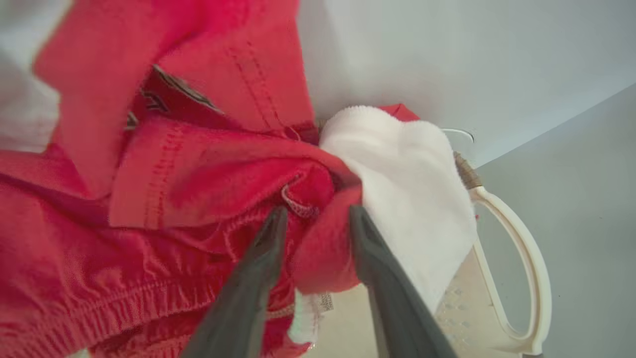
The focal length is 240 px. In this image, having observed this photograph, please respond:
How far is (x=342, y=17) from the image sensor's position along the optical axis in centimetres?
10.8

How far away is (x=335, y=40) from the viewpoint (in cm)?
11.4

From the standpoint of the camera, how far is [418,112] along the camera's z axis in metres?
0.17

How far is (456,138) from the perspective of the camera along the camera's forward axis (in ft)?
0.72
